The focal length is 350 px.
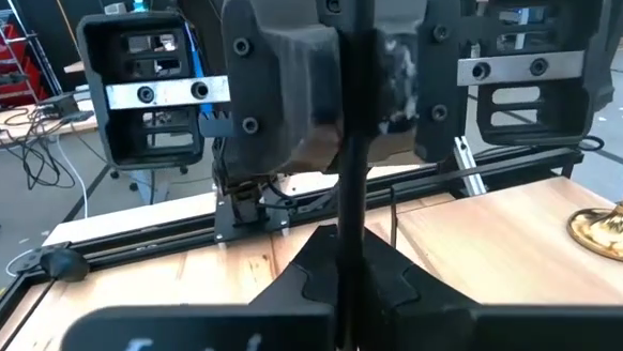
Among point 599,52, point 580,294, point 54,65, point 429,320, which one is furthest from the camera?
point 54,65

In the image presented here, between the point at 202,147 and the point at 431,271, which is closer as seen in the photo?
the point at 202,147

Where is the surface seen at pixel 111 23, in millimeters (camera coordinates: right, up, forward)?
(-69, 53, 119)

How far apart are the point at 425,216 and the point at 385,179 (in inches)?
12.66

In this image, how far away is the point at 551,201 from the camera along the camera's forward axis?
0.340m

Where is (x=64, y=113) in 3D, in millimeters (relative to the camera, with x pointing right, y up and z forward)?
(-1279, 319, 1780)

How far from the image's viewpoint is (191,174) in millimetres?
2879

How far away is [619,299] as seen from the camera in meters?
0.237

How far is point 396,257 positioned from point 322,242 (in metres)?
0.019

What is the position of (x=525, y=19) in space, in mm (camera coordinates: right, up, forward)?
(77, 56, 125)

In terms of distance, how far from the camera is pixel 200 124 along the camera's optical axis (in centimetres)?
13.4

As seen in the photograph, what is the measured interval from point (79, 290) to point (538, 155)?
0.824m

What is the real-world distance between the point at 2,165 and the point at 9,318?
163.13 inches

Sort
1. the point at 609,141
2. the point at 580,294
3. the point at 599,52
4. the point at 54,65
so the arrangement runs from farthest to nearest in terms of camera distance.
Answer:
the point at 54,65
the point at 609,141
the point at 580,294
the point at 599,52

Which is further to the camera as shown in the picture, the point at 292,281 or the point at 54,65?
the point at 54,65

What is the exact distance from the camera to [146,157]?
14.0 cm

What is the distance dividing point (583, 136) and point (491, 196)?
0.256m

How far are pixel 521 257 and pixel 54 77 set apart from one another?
5155 mm

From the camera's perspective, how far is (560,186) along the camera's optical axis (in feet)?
1.183

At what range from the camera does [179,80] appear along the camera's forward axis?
12.3 cm

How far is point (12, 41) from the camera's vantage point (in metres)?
3.807

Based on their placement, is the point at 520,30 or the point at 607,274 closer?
the point at 520,30

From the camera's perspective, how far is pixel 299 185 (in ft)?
2.308
